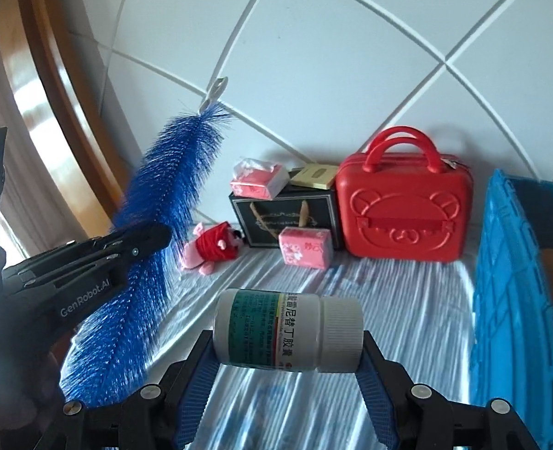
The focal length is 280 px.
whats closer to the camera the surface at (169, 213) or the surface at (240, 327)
The surface at (240, 327)
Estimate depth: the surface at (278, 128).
Around 71.3 cm
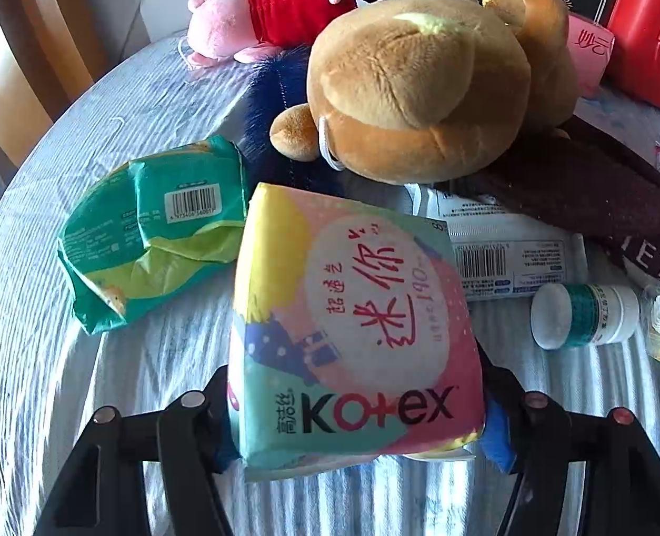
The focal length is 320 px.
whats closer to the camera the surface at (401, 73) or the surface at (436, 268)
The surface at (401, 73)
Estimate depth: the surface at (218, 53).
Around 26.5 cm
